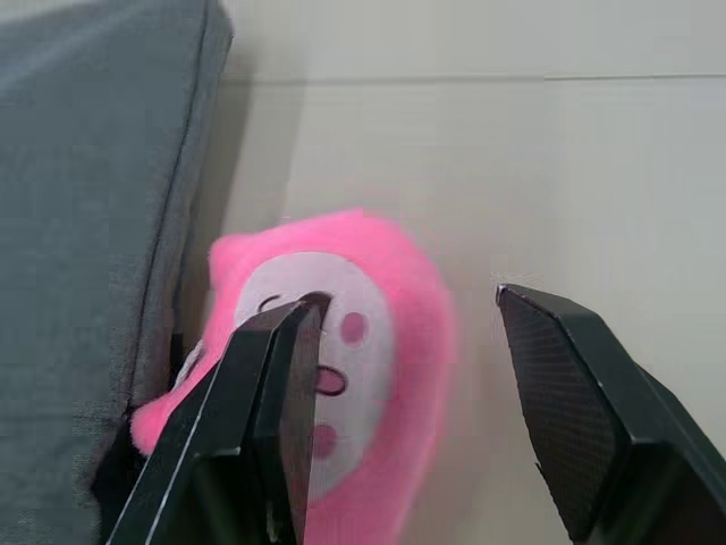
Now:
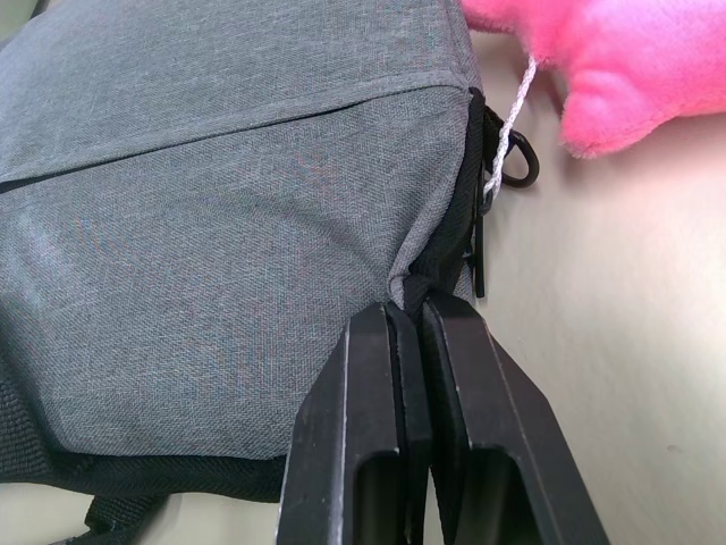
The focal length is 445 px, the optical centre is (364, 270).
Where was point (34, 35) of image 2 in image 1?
out of view
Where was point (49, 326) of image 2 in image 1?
out of view
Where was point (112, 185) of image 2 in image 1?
out of view
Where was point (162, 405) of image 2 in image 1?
out of view
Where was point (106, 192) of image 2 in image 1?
out of view
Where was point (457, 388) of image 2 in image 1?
on the gripper
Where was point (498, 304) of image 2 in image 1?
out of view
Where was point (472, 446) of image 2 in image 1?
on the gripper
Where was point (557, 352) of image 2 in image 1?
out of view
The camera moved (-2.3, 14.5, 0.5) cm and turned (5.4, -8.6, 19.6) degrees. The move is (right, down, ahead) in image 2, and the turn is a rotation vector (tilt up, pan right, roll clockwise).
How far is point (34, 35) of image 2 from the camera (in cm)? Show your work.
In image 1: out of view, so can't triangulate
Depth by eye ≈ 19.8 cm
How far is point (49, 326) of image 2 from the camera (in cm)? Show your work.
In image 1: out of view, so can't triangulate
Depth by eye ≈ 12.1 cm
